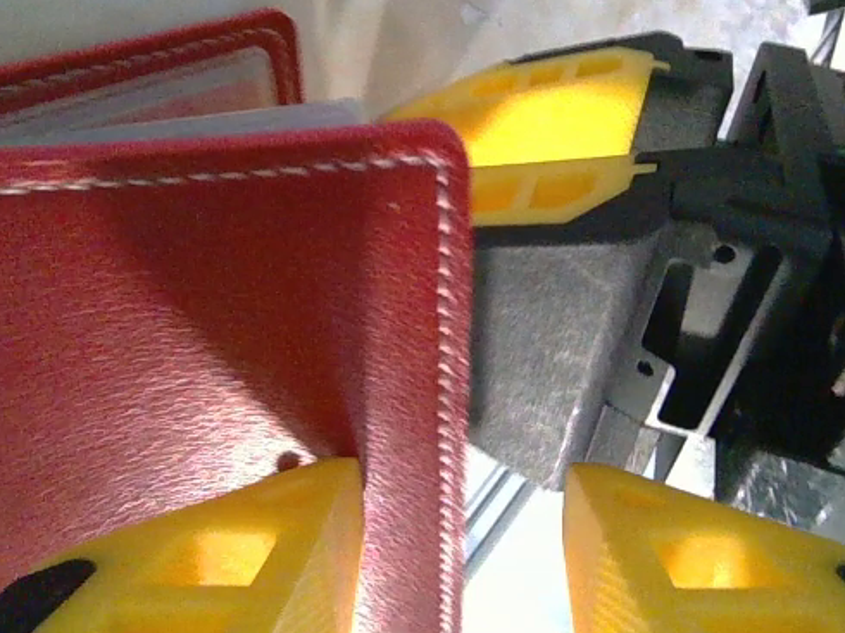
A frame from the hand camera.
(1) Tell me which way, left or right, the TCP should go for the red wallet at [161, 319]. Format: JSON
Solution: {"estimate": "left"}
